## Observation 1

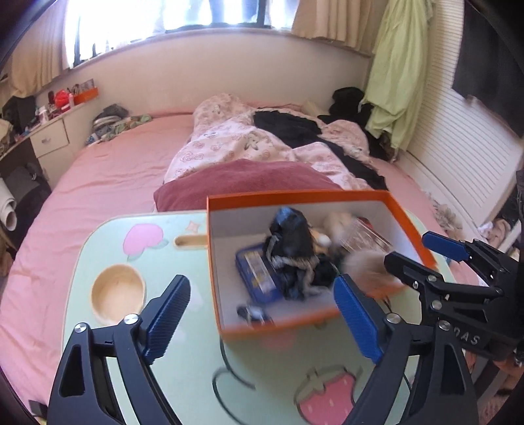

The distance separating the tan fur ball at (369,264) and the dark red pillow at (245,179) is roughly 230 millimetres.
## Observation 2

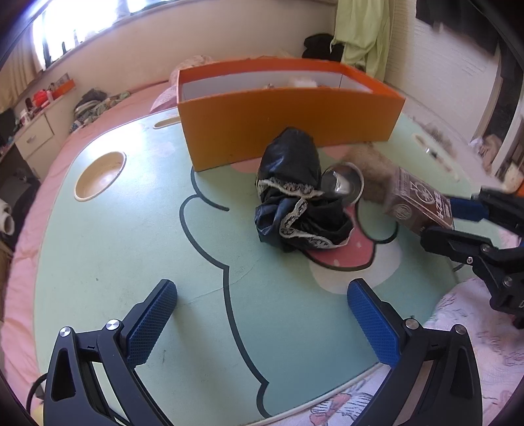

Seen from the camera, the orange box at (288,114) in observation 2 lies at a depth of 148 millimetres.
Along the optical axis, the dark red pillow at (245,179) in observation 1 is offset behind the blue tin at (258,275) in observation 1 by 135 millimetres.
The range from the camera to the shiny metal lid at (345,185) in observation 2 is 129 millimetres.
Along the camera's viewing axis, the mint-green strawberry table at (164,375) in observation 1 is 127 millimetres out.
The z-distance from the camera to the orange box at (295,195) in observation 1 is 211 millimetres.
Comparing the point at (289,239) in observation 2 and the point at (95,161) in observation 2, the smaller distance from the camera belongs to the point at (289,239) in observation 2.
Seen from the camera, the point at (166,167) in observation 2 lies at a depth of 174 millimetres.
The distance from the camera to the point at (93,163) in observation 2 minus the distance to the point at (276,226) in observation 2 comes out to 77 millimetres.
